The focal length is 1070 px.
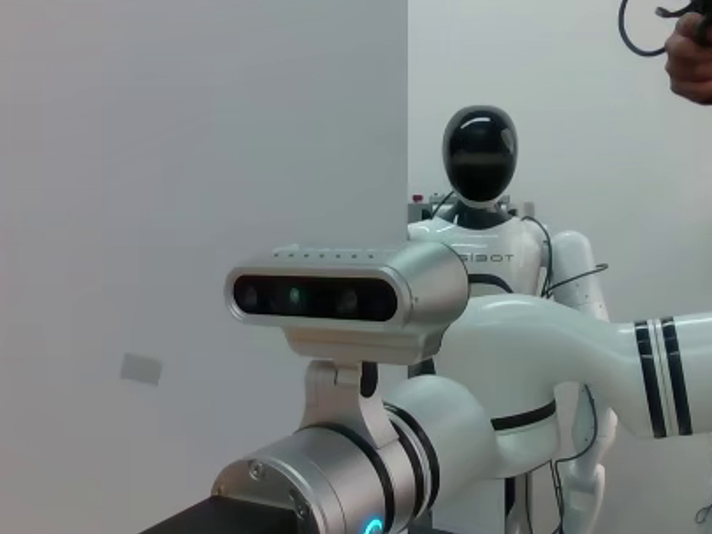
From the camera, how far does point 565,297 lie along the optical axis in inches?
95.57

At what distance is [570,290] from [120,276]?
5.674 ft

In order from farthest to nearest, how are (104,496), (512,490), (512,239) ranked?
1. (512,490)
2. (512,239)
3. (104,496)

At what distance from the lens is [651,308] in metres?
2.913

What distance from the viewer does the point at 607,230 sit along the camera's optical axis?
9.506ft

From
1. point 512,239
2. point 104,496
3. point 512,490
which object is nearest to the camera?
point 104,496

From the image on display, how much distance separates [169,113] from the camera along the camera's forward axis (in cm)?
81.9

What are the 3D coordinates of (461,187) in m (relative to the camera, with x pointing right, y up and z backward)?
(0.225, 0.171, -2.310)

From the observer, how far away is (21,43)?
81.4 centimetres

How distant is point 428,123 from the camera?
2866 millimetres

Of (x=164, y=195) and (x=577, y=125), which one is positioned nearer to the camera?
(x=164, y=195)

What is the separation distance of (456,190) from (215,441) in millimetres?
1579

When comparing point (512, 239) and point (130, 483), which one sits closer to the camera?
point (130, 483)

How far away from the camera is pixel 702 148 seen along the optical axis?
2887 mm

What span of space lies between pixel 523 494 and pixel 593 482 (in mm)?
360

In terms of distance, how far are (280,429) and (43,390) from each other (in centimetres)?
18.5

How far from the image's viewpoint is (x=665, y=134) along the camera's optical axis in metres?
2.884

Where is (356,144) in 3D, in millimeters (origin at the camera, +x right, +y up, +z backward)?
(0, 94, -824)

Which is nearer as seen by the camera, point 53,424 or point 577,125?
point 53,424

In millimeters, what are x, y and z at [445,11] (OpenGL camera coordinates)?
(234, 672, -2858)

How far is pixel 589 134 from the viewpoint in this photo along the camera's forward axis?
2.881 m

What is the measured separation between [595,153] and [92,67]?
2.234 m

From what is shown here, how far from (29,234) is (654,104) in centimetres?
234.3
